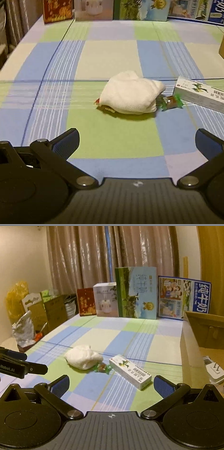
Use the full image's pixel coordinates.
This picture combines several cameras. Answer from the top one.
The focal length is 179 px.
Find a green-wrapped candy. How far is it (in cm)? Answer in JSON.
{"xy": [172, 102], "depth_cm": 31.5}
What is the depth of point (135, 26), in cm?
57.7
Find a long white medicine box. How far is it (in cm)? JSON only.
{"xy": [205, 95], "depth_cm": 32.0}
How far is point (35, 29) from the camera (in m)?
0.508
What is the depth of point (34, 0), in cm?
122.0
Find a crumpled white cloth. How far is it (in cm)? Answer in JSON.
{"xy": [132, 91], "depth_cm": 28.1}
